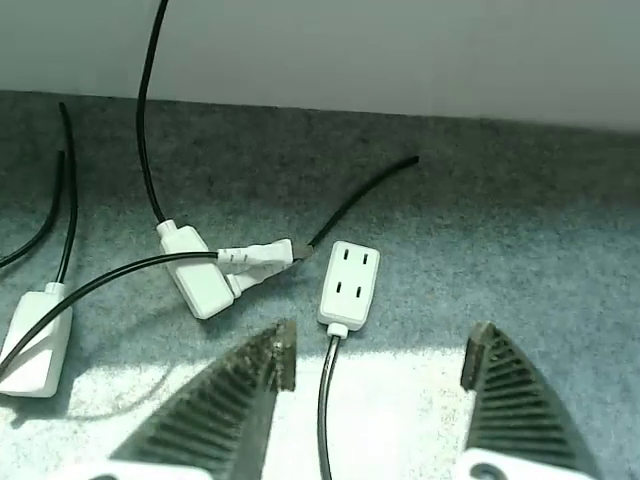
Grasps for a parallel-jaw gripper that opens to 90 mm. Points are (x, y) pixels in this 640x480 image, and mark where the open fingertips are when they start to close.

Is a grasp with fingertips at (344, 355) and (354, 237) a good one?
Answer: Yes

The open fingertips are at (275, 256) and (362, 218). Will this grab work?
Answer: No

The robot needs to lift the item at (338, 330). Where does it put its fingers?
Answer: [[303, 294], [380, 314]]

